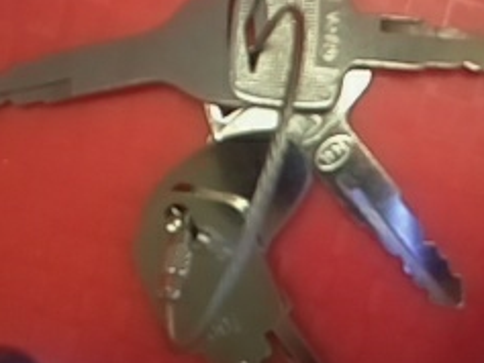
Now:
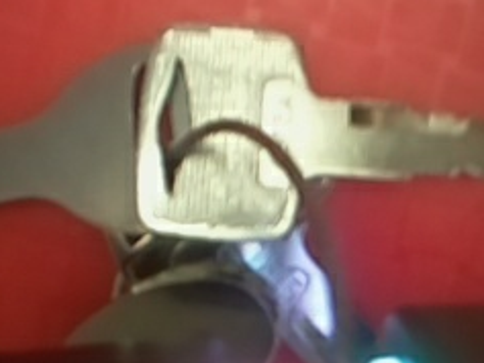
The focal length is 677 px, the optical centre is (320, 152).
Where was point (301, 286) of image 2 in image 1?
[340, 152]
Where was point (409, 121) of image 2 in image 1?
[424, 31]
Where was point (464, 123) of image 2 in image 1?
[465, 35]
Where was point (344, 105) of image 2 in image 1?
[376, 18]
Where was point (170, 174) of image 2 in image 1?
[250, 73]
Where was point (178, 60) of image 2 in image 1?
out of view
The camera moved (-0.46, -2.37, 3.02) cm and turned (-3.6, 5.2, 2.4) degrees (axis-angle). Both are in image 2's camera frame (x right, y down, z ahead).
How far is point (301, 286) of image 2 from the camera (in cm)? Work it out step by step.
Same point in image 1: (340, 152)
Lens distortion: small
Without the rotation = (340, 152) rotated by (3.6, -5.2, -2.4) degrees = (278, 110)
Disparity in y = 110 − 286 = -176 px
Pixels from centre = 110 − 152 = -42 px
Depth = (focal length × move down − pixels from centre × move ahead) / disparity = (677 × (-2.37) − (-42) × 3.02) / (-176) = (-1604.49 − (-126.84)) / (-176) = -1477.65 / (-176) = 8.4 cm
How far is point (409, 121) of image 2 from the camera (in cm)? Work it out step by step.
Same point in image 1: (424, 31)
Lens distortion: small
Without the rotation = (424, 31) rotated by (3.6, -5.2, -2.4) degrees = (357, -15)
Disparity in y = -15 − 121 = -136 px
Pixels from centre = -15 − 152 = -167 px
Depth = (focal length × move down − pixels from centre × move ahead) / disparity = (677 × (-2.37) − (-167) × 3.02) / (-136) = (-1604.49 − (-504.34)) / (-136) = -1100.15 / (-136) = 8.1 cm
